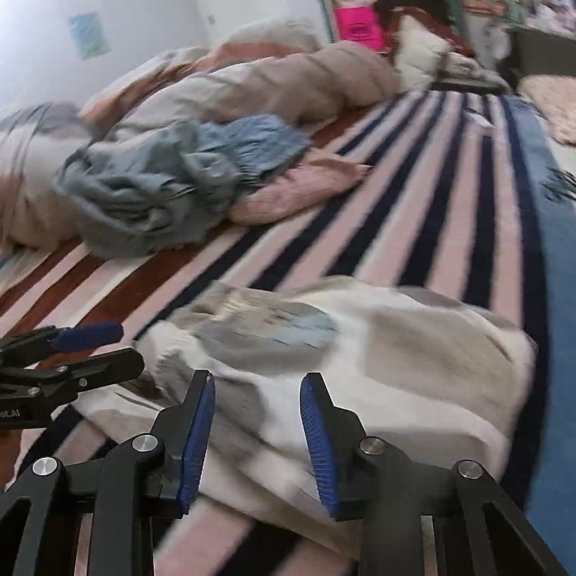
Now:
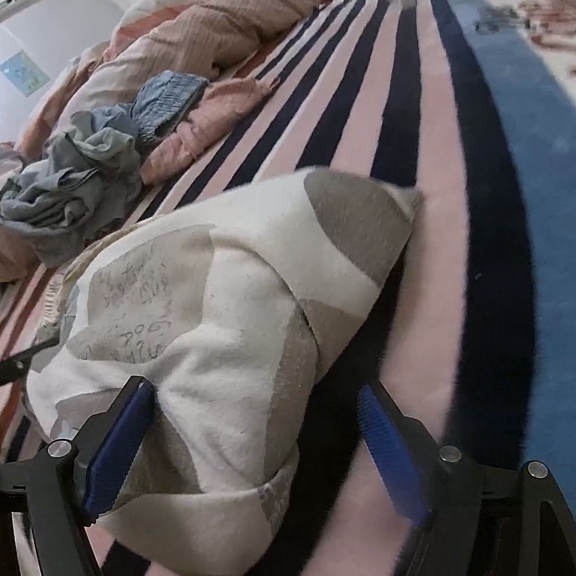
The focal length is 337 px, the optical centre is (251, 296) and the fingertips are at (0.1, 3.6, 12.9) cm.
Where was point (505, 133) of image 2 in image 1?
[550, 309]
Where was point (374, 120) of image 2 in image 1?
[459, 260]
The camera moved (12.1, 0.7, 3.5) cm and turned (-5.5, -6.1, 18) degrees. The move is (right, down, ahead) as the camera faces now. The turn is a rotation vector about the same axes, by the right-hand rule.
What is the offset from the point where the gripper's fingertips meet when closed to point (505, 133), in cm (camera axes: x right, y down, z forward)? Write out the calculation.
In image 1: (550, 309)
Lens distortion: too large to triangulate
Estimated depth ≈ 14.5 cm
Right of the camera ≈ 15.8 cm
Down from the camera ≈ -10.1 cm
Offset = (right, down, depth) - fingertips = (15.8, -10.1, 14.5) - (0.1, 3.6, 12.9) = (15.7, -13.7, 1.6) cm
Between the fingers? no
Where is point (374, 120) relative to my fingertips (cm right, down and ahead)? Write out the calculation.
In image 1: (459, 260)
Lens distortion: too large to triangulate
Estimated depth ≈ 22.8 cm
Right of the camera ≈ 9.8 cm
Down from the camera ≈ -13.9 cm
Offset = (right, down, depth) - fingertips = (9.8, -13.9, 22.8) - (0.1, 3.6, 12.9) = (9.7, -17.5, 9.9) cm
Between the fingers? no
